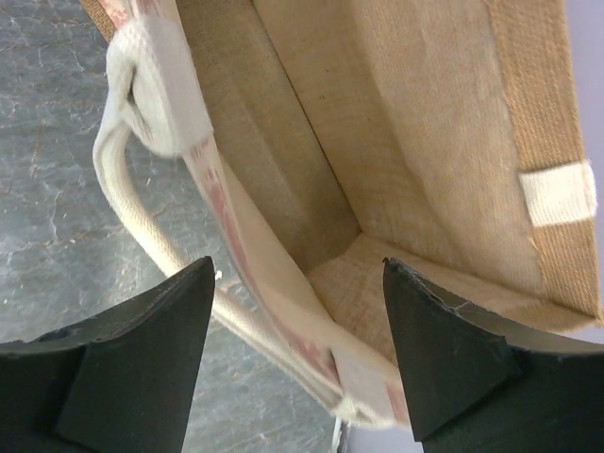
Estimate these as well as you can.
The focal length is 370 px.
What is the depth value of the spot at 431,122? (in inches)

9.6 in

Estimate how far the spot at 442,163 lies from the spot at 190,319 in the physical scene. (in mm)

208 mm

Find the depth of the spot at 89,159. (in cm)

30.1 cm

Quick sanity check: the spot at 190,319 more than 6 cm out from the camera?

yes

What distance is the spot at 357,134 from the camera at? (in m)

0.332 m

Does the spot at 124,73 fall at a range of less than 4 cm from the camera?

no

